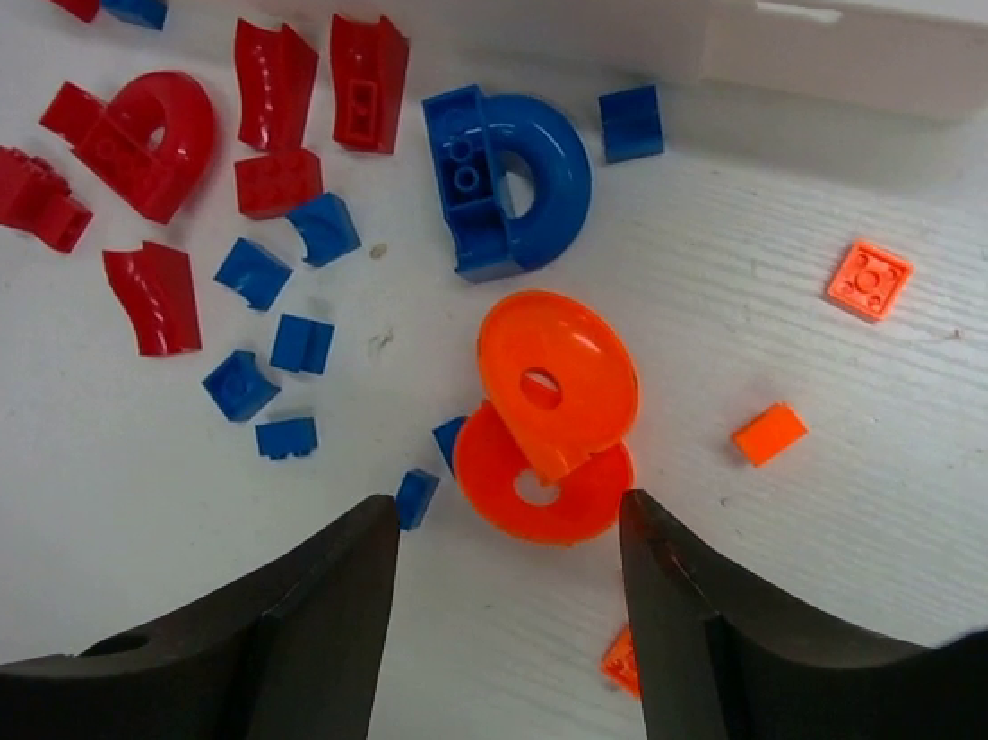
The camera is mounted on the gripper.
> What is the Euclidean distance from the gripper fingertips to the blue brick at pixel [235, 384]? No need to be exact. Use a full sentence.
Measured at the fingertips, my distance to the blue brick at pixel [235, 384] is 11 centimeters.
